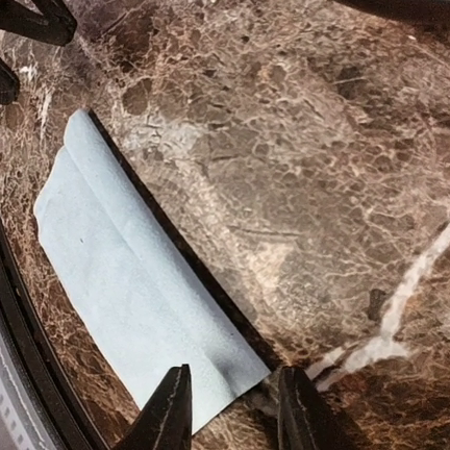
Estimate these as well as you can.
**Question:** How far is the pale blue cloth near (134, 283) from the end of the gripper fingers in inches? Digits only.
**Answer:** 2.2

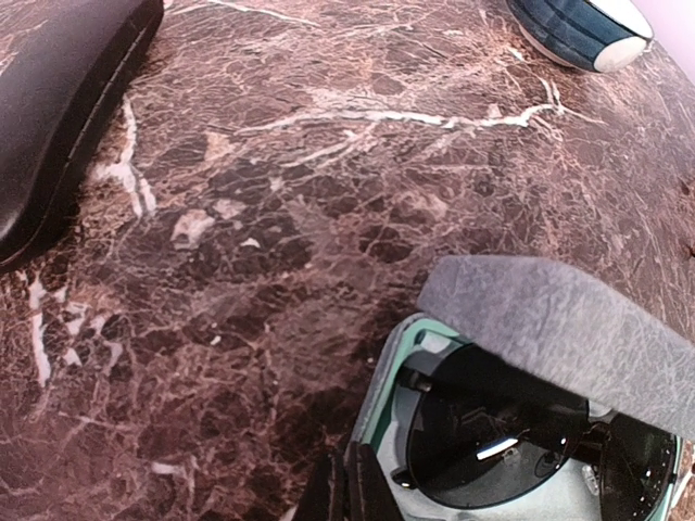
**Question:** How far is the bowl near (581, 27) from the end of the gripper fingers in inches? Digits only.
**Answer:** 9.7

